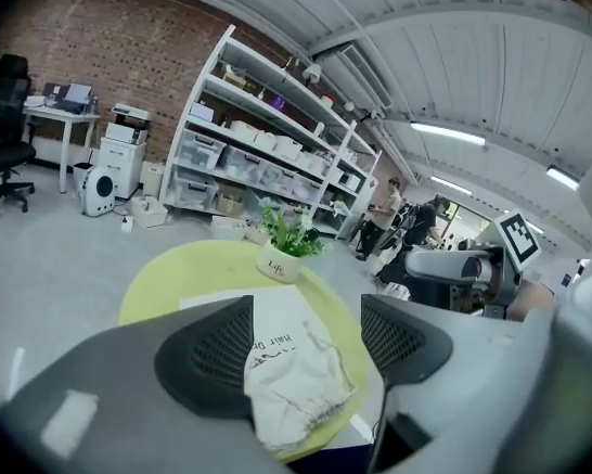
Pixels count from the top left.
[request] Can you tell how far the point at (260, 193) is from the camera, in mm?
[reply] 2014
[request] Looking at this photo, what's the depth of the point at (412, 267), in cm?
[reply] 14.4
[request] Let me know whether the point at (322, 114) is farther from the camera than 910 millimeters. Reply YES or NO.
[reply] YES
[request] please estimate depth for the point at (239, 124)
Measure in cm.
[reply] 145.0
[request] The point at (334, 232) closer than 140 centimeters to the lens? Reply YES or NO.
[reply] NO
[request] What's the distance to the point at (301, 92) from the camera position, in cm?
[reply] 148.9
